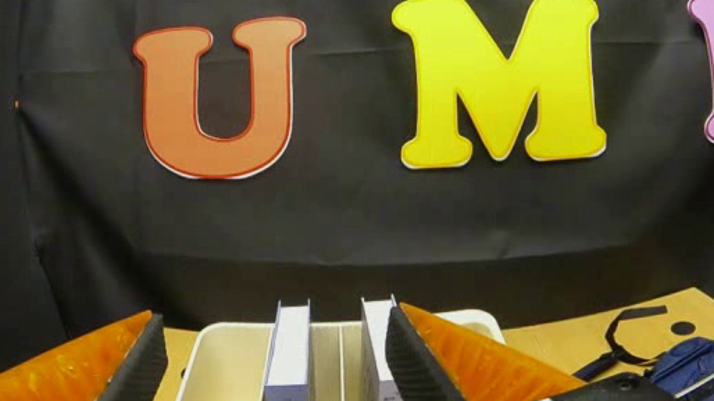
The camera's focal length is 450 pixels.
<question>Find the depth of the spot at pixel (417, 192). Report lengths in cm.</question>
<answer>70.1 centimeters or so.</answer>
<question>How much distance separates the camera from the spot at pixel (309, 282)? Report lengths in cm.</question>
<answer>The spot at pixel (309, 282) sits about 74.0 centimeters away.</answer>
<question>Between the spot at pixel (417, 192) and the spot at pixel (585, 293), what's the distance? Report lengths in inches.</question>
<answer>14.9 inches</answer>
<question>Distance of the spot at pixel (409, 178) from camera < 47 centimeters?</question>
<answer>no</answer>
